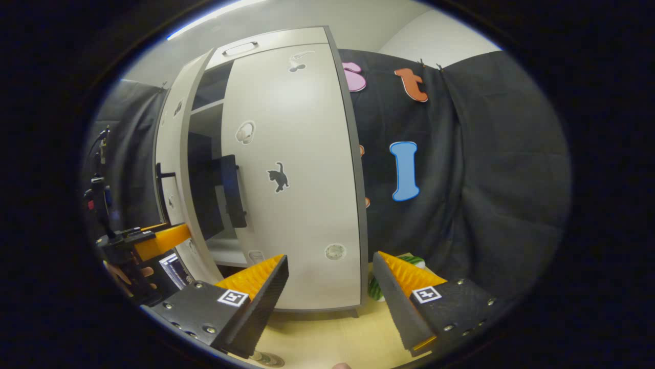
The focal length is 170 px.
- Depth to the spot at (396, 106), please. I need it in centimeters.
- Depth: 64.3 centimeters.
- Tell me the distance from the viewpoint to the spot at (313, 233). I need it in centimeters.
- The camera is 29.9 centimeters from the spot at (313, 233).
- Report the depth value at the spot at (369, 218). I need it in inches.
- The depth is 28.3 inches.
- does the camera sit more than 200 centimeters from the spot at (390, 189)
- no
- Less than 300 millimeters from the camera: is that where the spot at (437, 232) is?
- no
